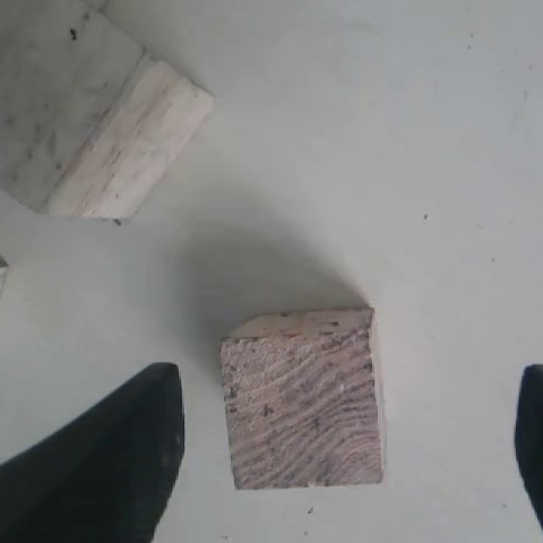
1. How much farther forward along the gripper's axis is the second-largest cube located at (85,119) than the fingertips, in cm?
7.1 cm.
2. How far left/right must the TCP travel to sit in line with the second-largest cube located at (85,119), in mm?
Left: 80 mm.
